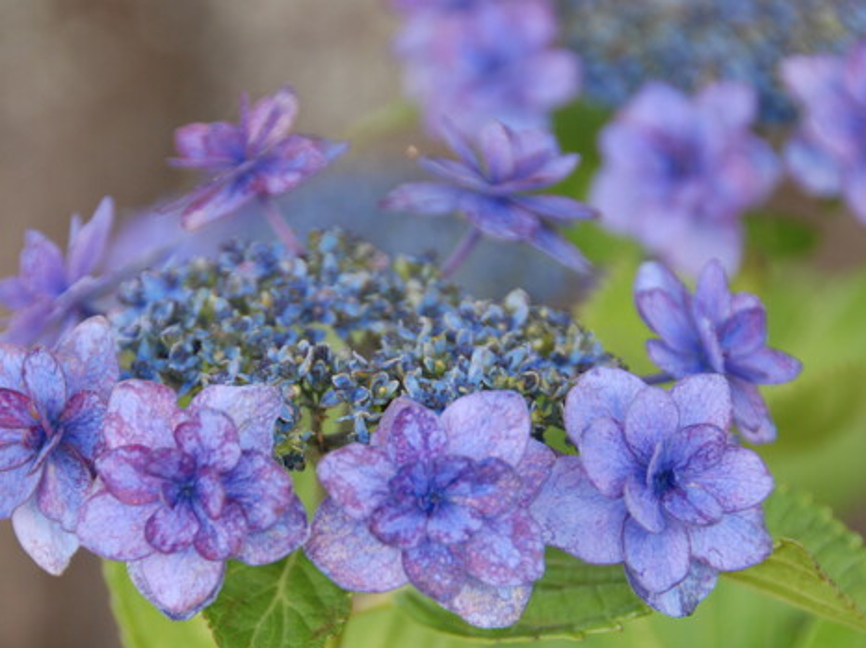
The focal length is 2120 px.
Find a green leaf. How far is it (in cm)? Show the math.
Position in the image: (549, 604)
Edges: (413, 617), (634, 595)
Span in pixels = sqrt((634 - 413)^2 + (617 - 595)^2) = 222 px
Real span ≈ 3.9 cm
Distance = focal length * real span / span in pixels = 2120 * 3.9 / 222 = 37.2 cm
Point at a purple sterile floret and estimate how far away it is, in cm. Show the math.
Position in the image: (39, 435)
Edges: (26, 552), (65, 333)
Span in pixels = sqrt((65 - 26)^2 + (552 - 333)^2) = 222 px
Real span ≈ 3.6 cm
Distance = focal length * real span / span in pixels = 2120 * 3.6 / 222 = 34.4 cm
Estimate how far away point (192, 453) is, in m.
0.330
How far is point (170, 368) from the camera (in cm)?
36.1
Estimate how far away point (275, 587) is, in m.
0.359
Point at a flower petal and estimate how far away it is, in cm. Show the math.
Position in the image: (352, 552)
Edges: (313, 522), (396, 587)
Span in pixels = sqrt((396 - 313)^2 + (587 - 522)^2) = 105 px
Real span ≈ 1.7 cm
Distance = focal length * real span / span in pixels = 2120 * 1.7 / 105 = 34.3 cm
